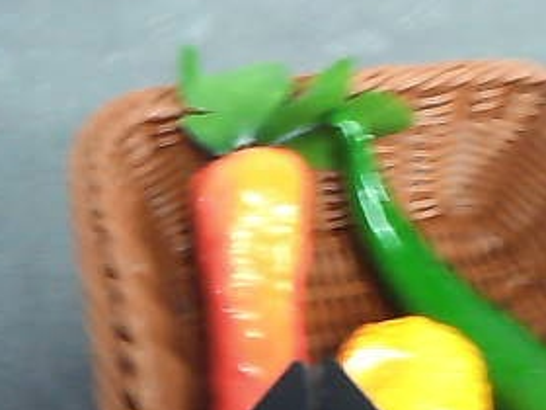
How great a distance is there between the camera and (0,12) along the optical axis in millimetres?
420

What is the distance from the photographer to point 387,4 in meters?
0.458

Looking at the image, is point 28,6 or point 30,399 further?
point 28,6

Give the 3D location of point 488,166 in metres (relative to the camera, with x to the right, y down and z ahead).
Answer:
(0.087, -0.015, 0.354)

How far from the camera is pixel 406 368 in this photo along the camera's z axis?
258 millimetres

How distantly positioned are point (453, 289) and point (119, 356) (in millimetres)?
119

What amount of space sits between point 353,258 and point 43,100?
154 millimetres

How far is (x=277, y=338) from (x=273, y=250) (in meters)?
0.026

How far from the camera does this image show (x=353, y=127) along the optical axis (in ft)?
0.994

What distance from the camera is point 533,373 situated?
0.289 metres

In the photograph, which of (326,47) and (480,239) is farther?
(326,47)

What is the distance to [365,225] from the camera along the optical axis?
304 mm

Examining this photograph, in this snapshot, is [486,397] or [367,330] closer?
[367,330]

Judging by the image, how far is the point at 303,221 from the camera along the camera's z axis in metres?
0.283

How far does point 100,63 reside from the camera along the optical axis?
407 mm

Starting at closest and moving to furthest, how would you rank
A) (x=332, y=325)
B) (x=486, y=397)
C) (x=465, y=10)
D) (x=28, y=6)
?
(x=486, y=397)
(x=332, y=325)
(x=28, y=6)
(x=465, y=10)

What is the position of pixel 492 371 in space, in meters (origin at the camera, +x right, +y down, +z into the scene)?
(0.073, 0.055, 0.292)

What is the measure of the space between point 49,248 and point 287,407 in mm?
247

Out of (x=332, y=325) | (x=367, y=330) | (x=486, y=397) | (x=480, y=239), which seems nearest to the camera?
(x=367, y=330)

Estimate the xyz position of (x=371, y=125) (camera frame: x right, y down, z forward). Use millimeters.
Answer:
(35, -28, 310)

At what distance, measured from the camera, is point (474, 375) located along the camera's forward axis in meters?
0.265

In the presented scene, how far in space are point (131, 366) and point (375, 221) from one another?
0.339ft

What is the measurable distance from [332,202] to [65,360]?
0.354 ft
